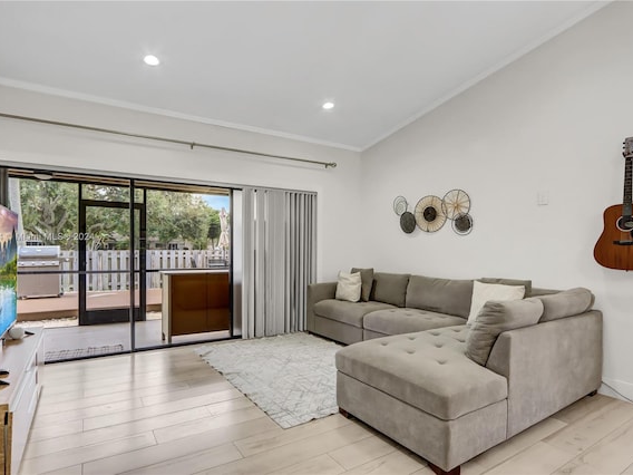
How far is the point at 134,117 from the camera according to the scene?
3.83 meters

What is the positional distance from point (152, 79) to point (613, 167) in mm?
4025

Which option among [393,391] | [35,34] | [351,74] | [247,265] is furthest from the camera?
[247,265]

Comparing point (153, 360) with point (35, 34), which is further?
point (153, 360)

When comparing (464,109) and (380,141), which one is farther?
(380,141)

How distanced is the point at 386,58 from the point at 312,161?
1.87 m

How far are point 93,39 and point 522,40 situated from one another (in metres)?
3.66

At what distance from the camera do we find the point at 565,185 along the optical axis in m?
3.26

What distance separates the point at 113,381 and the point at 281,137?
334 centimetres

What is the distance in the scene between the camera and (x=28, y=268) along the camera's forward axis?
3.80 metres

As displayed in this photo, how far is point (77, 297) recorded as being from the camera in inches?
173

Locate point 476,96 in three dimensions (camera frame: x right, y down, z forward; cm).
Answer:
(173, -152, 402)

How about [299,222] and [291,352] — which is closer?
[291,352]

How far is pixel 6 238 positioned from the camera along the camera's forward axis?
2.27 metres

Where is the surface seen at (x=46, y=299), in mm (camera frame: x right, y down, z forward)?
(-3038, 695, 4080)

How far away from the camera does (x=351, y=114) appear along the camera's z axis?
4.51m

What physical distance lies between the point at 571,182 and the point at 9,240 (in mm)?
4316

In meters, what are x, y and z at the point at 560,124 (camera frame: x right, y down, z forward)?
(2.16, -1.00, 3.32)

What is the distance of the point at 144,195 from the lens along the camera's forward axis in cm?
483

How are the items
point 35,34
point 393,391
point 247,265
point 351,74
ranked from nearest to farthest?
point 393,391
point 35,34
point 351,74
point 247,265

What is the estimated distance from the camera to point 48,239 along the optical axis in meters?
3.84

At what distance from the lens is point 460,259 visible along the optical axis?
13.7 feet

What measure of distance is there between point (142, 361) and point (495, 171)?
13.4ft
